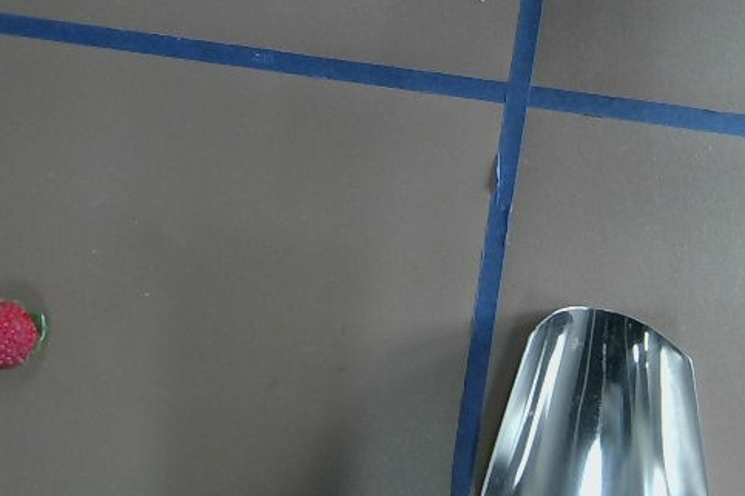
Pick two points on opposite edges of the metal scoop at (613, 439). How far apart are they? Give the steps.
True span: about 8.7 cm
Endpoints: (497, 439), (699, 439)
Span in pixels = 699 - 497 = 202 px
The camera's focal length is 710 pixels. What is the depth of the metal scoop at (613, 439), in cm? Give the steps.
Distance = focal length * true span / span in pixels = 710 * 8.7 / 202 = 30.6 cm
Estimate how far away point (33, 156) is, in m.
0.339
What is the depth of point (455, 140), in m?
0.331
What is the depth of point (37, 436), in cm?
33.6
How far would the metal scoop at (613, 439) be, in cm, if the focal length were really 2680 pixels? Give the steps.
Distance = focal length * true span / span in pixels = 2680 * 8.7 / 202 = 115.4 cm
